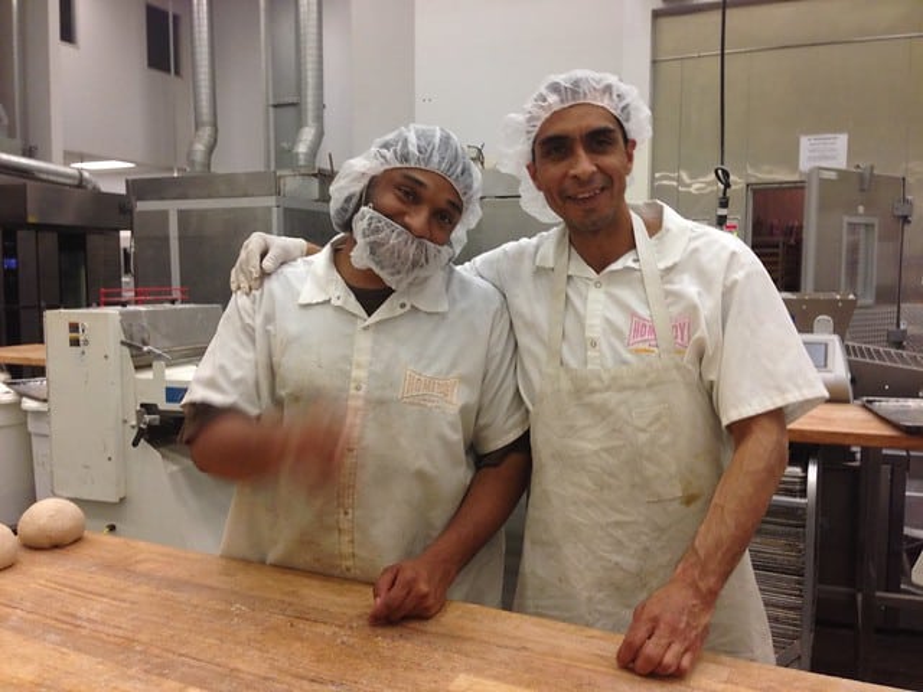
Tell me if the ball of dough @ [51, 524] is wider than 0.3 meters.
no
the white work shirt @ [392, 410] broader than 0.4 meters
yes
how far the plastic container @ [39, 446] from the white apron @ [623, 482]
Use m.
2.22 meters
